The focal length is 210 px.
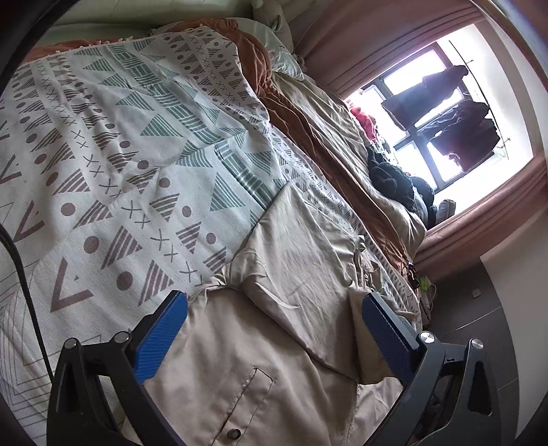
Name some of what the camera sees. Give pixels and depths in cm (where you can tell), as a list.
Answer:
- large beige garment [291,274]: 31.7 cm
- patterned bed cover [120,144]: 19.6 cm
- bright window [445,113]

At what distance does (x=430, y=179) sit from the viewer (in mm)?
1928

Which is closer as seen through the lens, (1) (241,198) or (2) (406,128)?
(1) (241,198)

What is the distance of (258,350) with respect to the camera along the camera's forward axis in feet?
0.668

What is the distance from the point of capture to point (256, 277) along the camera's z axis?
0.236 meters

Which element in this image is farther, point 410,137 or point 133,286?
point 410,137

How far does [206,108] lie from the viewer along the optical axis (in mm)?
379

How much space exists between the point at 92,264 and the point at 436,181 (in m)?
2.837

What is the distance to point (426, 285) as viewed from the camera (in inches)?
54.46

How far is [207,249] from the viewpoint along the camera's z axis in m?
0.237

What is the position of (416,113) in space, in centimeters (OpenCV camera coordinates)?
(123.0, -101.5, 126.7)

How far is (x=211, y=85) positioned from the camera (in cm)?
42.9

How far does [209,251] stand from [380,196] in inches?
33.74

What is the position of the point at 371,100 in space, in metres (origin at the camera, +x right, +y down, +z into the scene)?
(1.029, -1.369, 1.678)

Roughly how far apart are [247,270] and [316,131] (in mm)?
656

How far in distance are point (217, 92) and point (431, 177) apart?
252.9cm

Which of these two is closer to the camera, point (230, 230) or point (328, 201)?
point (230, 230)

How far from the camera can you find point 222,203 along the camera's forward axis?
28.9 centimetres
